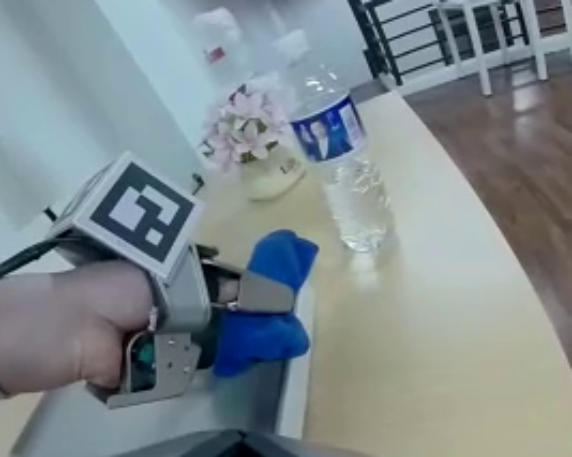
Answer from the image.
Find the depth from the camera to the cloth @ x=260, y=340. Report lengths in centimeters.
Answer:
24.3 cm
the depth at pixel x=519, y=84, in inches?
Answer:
96.3 in
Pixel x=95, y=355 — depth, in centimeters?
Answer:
16.4 cm
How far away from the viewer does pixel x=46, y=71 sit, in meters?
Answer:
1.003 m
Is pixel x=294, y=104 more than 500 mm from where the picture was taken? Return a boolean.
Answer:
false
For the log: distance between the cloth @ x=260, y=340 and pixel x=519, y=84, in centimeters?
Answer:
328.4 cm
